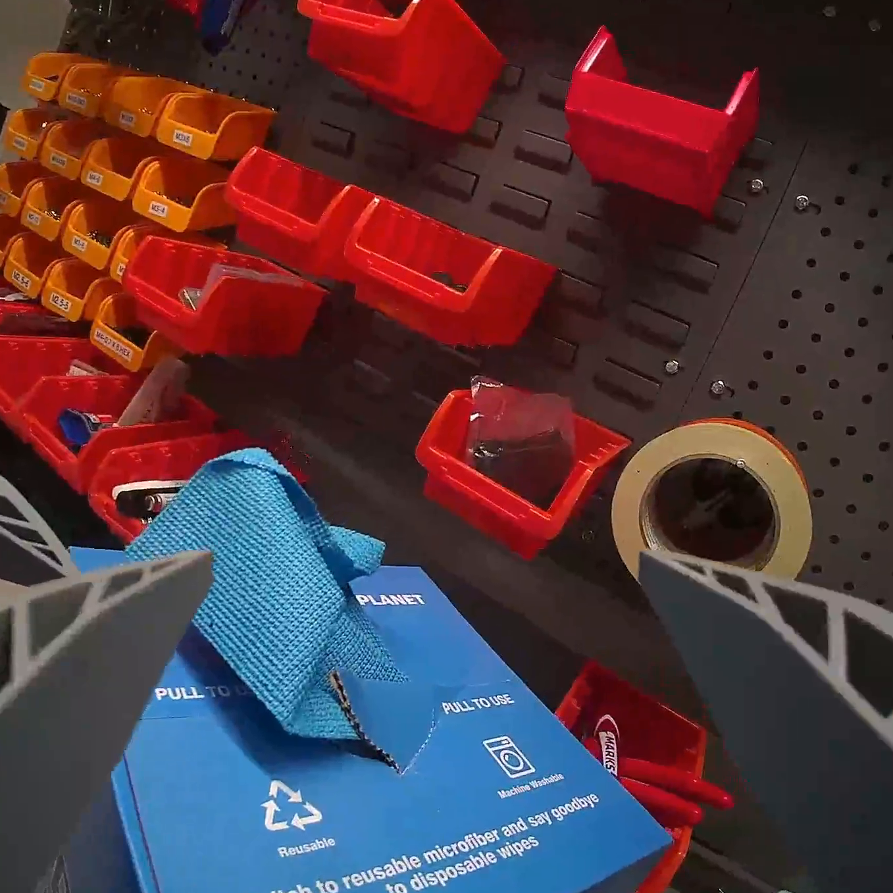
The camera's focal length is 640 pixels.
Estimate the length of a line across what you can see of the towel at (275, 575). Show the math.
Actual span ≈ 9.8 cm
Edge pixels: (187, 481), (373, 679)
Span in the image = √((373 − 187)² + (679 − 481)²) = 272 px
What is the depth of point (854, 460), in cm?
43.5
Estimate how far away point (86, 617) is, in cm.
7.4
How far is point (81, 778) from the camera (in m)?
0.073
